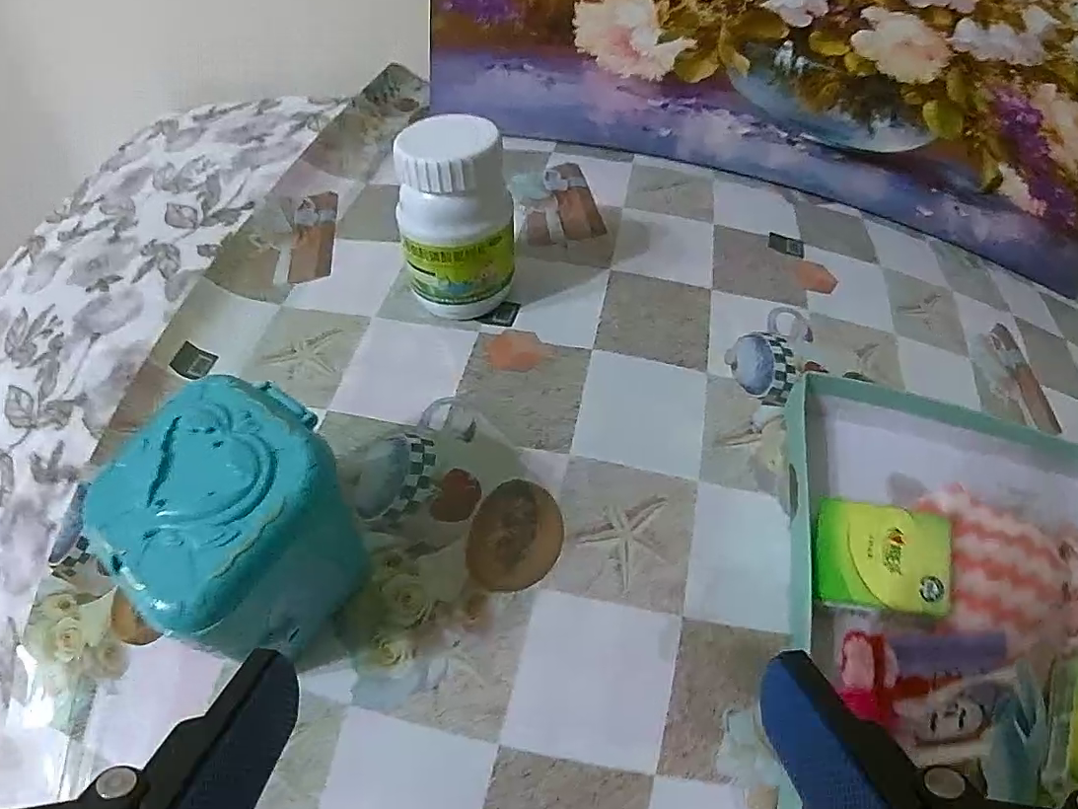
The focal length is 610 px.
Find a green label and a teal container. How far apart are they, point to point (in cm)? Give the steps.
Green label: at (454, 276), depth ≈ 29.2 cm
Teal container: at (218, 517), depth ≈ 16.8 cm
Offset across the image ≈ 13.0 cm
Depth offset = 29.2 − 16.8 = 12.4 cm
Distance = √(offset across the image² + depth offset²) = √(13.0² + 12.4²) = 18.0 cm
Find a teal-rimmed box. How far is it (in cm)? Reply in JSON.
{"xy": [930, 441], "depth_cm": 28.1}
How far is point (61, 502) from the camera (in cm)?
27.1
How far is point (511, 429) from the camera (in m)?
0.291
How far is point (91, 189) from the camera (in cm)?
44.3
